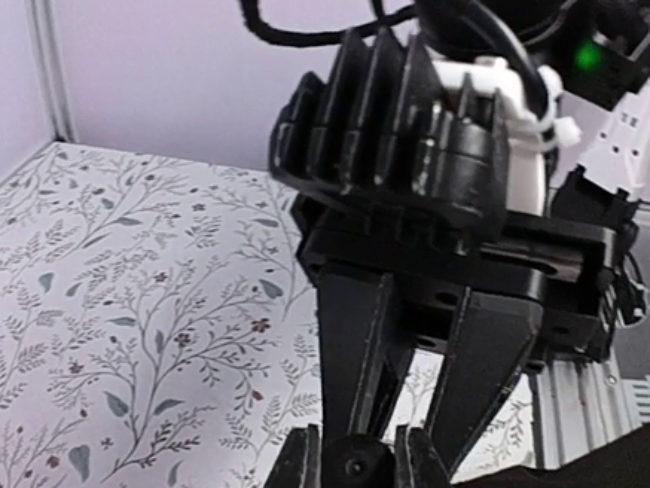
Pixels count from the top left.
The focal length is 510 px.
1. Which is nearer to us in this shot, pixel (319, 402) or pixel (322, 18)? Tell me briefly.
Between pixel (322, 18) and pixel (319, 402), the nearer to the camera turns out to be pixel (319, 402).
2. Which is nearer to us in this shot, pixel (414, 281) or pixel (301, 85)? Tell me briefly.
Between pixel (301, 85) and pixel (414, 281), the nearer to the camera turns out to be pixel (301, 85).
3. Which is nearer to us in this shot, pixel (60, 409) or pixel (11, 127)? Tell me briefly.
Between pixel (11, 127) and pixel (60, 409), the nearer to the camera turns out to be pixel (60, 409).
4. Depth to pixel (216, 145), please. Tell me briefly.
The estimated depth of pixel (216, 145) from the camera is 0.737 meters.
